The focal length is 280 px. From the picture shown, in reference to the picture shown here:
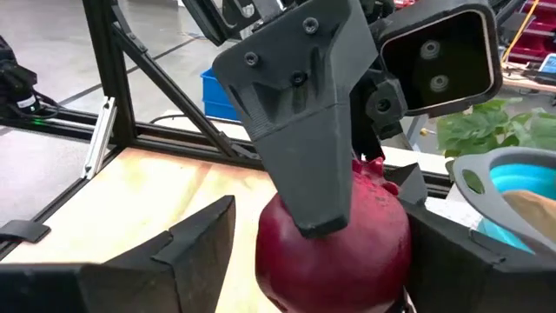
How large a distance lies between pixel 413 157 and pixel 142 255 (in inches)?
27.60

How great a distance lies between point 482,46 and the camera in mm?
126

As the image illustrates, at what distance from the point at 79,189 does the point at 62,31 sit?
189.49 inches

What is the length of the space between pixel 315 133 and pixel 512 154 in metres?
0.301

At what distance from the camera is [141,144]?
573 mm

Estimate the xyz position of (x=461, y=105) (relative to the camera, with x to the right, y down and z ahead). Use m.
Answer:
(0.095, -0.027, 0.145)

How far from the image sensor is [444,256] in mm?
70

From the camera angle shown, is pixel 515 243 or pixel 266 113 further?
pixel 515 243

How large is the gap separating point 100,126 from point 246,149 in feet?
0.896

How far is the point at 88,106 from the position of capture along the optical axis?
7.759 ft

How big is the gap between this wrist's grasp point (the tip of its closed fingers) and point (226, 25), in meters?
0.085

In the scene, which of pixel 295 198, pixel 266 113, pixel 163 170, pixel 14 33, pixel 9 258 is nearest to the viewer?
pixel 295 198

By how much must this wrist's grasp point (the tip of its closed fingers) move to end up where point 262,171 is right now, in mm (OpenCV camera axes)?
(-44, 8, 456)

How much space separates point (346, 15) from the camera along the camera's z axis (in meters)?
0.093

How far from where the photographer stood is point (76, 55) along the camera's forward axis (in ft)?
10.873

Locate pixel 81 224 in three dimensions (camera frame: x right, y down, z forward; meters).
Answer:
(-0.289, 0.097, 0.406)

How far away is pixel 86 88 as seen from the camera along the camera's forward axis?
8.726 feet

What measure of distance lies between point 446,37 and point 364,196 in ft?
0.311

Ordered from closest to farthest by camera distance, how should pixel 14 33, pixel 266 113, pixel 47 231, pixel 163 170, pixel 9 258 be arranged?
1. pixel 266 113
2. pixel 9 258
3. pixel 47 231
4. pixel 163 170
5. pixel 14 33

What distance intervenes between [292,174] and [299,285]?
30 mm

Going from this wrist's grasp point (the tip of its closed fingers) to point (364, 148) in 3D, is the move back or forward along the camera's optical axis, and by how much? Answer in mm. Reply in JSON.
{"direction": "forward", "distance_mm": 39}

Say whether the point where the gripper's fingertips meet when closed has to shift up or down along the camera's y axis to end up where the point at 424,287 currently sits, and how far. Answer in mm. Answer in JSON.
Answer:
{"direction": "down", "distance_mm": 18}

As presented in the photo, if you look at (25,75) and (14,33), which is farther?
(14,33)

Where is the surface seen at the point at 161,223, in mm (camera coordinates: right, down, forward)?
(-181, 99, 429)

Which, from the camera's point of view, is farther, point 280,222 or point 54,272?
point 280,222

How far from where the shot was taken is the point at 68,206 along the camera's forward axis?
0.431m

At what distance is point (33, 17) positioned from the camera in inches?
169.15
